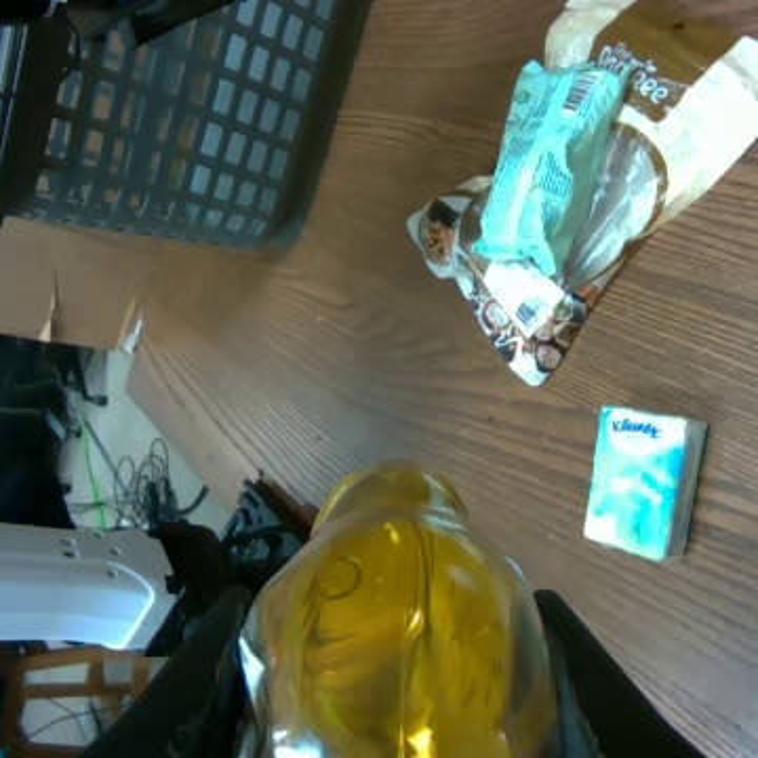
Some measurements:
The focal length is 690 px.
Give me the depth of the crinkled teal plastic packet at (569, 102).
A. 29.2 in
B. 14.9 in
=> B
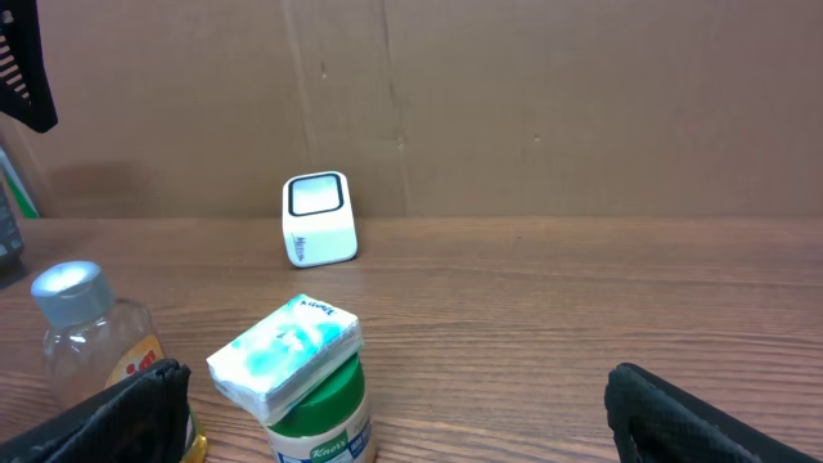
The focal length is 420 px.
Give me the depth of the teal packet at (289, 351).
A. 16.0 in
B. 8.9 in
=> B
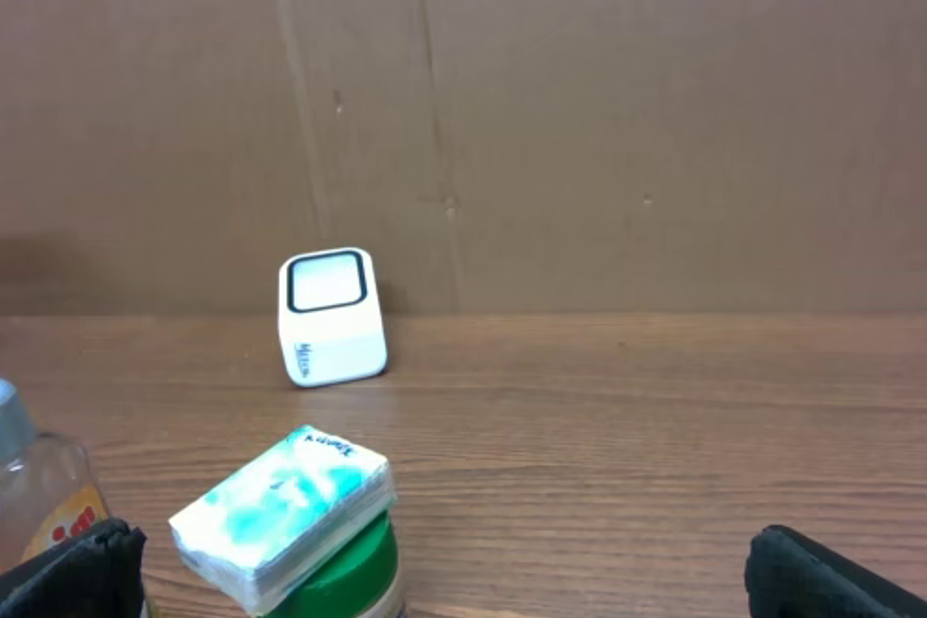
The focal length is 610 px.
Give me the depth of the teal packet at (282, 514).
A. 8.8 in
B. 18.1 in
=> A
